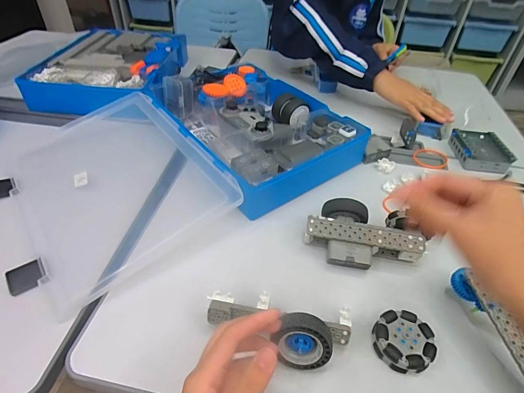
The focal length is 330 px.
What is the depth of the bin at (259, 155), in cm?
61.9
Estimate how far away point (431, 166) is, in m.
0.626
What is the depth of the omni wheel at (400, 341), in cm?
36.1
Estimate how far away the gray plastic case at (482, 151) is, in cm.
62.8
